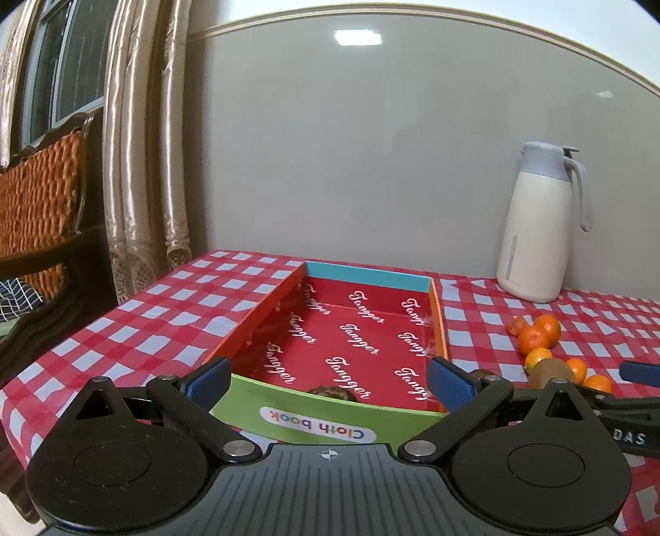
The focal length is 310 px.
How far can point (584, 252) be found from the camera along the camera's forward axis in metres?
0.490

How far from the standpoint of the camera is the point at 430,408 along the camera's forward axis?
237 mm

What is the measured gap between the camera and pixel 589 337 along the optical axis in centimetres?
32.4

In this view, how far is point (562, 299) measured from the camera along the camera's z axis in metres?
0.441

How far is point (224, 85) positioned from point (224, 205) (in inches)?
11.01

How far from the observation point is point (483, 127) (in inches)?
18.50

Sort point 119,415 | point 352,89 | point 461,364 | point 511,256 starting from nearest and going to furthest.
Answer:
point 119,415
point 461,364
point 511,256
point 352,89

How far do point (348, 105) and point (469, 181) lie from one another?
270mm

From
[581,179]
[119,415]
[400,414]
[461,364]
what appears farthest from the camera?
[581,179]

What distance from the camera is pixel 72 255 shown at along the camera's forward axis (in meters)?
0.530

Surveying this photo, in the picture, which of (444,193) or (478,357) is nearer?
(478,357)

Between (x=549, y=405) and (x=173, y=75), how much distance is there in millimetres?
748

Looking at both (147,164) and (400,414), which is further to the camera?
(147,164)

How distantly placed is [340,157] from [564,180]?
0.407m

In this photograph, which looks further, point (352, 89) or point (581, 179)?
point (352, 89)

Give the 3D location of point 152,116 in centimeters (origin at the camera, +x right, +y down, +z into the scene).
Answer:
(-38.1, -36.3, 51.3)

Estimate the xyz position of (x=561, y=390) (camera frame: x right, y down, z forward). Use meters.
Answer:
(0.074, 0.034, 0.074)

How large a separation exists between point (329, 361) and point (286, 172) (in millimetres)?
433

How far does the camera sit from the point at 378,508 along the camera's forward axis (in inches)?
1.71

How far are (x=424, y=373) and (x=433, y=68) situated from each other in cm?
52.9

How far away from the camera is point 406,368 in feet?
0.946

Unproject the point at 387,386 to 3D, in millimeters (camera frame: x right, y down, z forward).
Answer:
(52, 91, 263)

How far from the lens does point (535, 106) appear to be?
422 millimetres
